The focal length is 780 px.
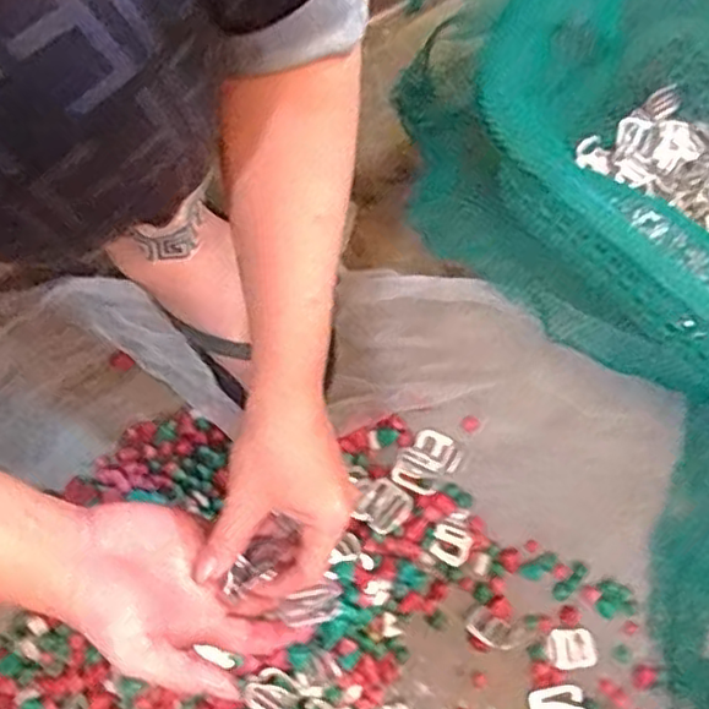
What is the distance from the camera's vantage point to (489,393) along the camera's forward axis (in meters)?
0.573

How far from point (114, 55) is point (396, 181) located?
411 mm

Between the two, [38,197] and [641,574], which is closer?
[38,197]

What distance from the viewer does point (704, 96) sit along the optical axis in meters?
0.672

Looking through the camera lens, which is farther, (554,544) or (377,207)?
(377,207)

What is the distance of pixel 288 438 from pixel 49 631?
246 millimetres

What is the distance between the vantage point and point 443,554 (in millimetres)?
545

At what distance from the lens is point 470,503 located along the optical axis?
56.0cm

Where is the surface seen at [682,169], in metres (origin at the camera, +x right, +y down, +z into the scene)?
(0.265, -0.149, 0.635)

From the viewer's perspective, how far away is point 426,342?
22.46 inches

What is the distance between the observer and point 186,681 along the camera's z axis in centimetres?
38.5

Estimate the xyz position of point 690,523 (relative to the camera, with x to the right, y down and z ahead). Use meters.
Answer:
(0.242, 0.122, 0.560)

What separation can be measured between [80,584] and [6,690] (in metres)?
0.196

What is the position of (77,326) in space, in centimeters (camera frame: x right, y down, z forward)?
(-19.5, -2.0, 55.0)

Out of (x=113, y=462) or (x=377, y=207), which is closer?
(x=113, y=462)

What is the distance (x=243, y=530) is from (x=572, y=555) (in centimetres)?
25.5

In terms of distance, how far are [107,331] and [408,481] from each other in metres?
0.239

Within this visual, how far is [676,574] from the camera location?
556 millimetres

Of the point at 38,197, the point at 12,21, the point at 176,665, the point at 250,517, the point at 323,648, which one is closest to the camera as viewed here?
the point at 12,21

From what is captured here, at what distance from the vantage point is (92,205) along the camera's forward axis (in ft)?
0.901

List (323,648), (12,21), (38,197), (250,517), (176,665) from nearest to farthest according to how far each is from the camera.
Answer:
(12,21) < (38,197) < (176,665) < (250,517) < (323,648)

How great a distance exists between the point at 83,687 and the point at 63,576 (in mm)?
176

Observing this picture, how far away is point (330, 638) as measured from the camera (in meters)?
0.528
